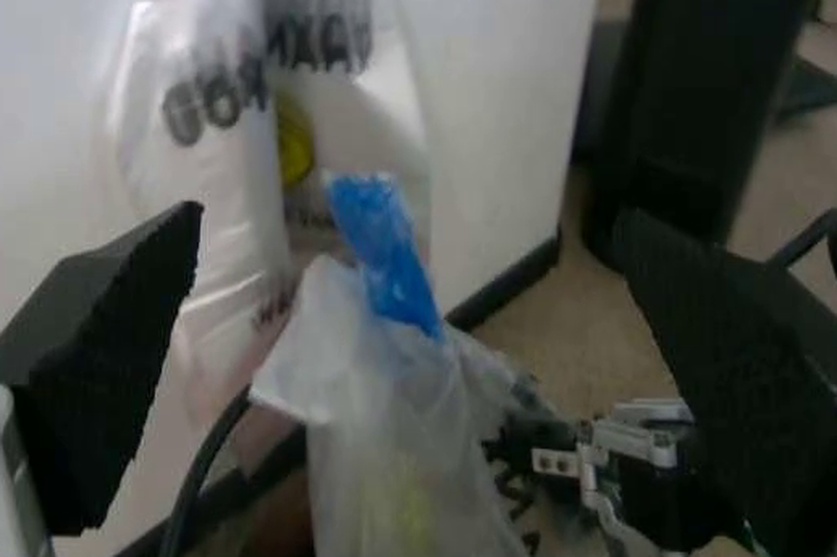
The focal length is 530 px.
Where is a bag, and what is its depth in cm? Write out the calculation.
Pixel: (191, 107)
Edge pixels: (110, 142), (276, 125)
Size in the image = sqrt((276 - 110)^2 + (142 - 125)^2) = 167 px
Physical size ≈ 11.7 cm
Distance from the camera = focal length * physical size / size in the image = 530 * 11.7 / 167 = 37.1 cm
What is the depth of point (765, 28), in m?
0.679
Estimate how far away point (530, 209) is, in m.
0.785
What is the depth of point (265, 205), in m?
0.410
